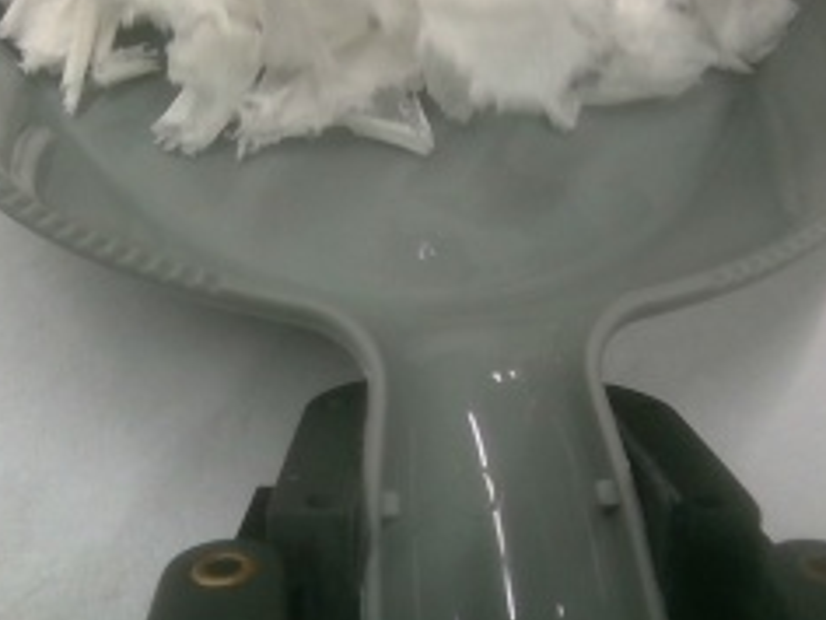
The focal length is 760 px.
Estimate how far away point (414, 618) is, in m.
0.081
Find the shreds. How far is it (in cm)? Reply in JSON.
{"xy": [404, 36], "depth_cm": 17.5}
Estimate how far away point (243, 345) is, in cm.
14.8
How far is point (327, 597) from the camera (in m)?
0.075
